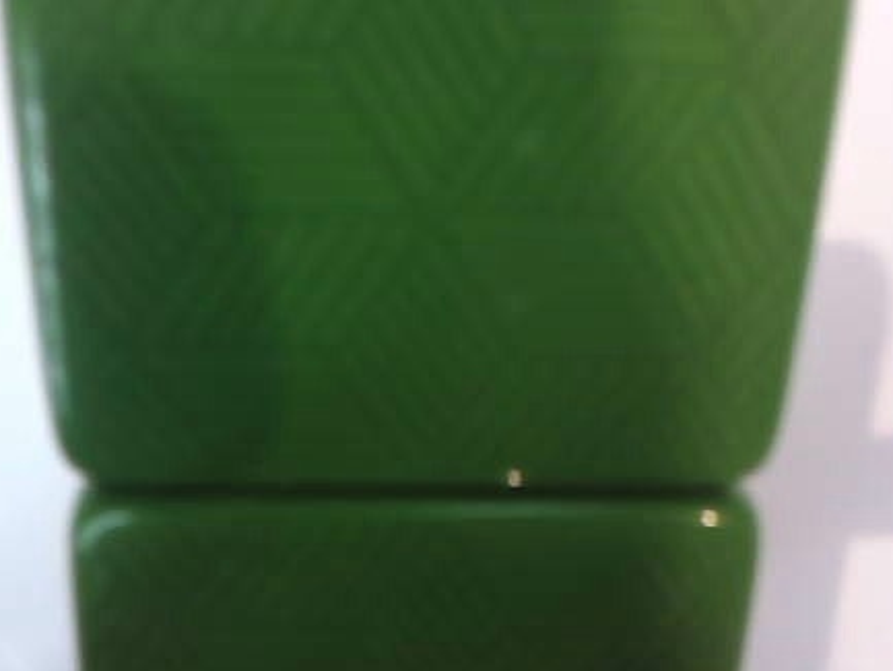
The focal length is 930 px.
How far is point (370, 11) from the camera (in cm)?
4.7
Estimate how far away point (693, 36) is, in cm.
4.9
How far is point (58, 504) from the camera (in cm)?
10.5
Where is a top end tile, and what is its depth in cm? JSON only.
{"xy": [417, 197], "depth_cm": 5.1}
